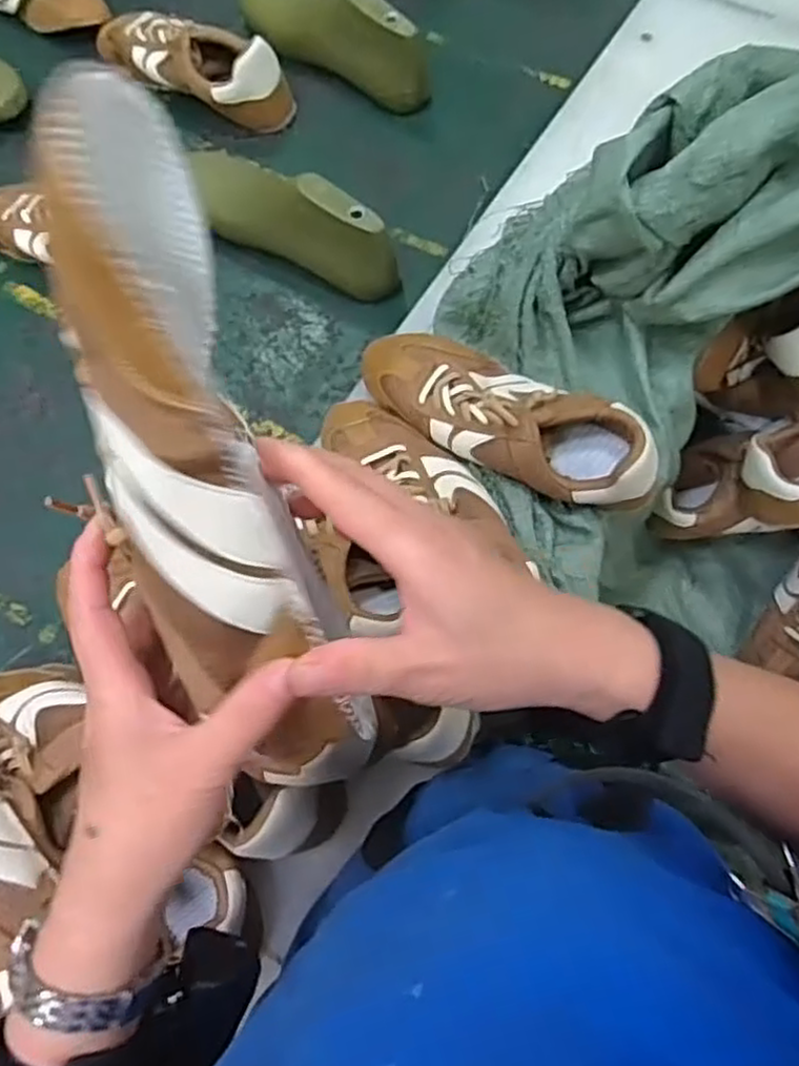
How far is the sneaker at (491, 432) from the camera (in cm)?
59.9
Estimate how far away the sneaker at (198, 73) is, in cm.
83.4
